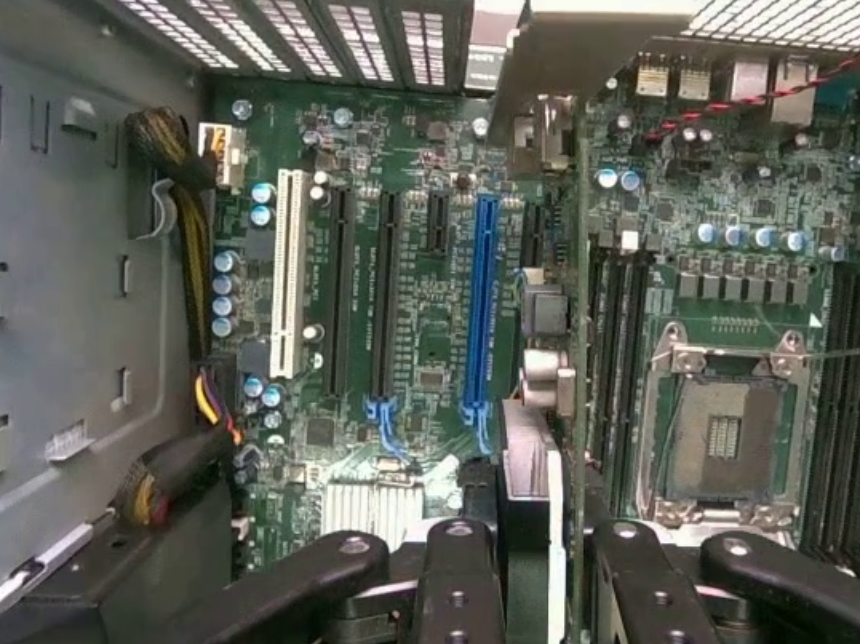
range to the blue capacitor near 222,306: 0.260 metres.
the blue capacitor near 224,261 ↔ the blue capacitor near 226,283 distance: 0.009 metres.
